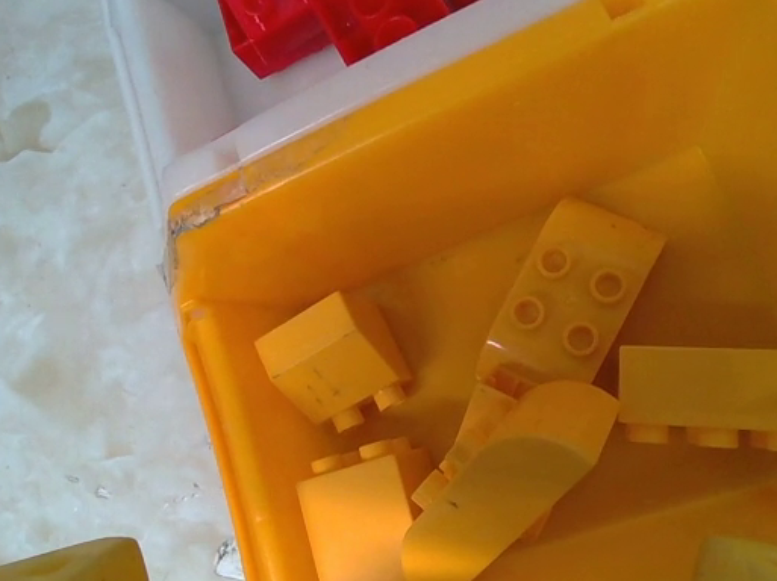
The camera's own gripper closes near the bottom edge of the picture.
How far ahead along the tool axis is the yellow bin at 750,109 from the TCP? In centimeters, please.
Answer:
7
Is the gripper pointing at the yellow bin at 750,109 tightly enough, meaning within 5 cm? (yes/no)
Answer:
no
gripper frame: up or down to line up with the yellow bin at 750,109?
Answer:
up
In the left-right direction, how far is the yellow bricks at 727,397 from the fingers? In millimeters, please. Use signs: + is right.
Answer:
73
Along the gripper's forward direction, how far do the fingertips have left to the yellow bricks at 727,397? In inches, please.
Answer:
2
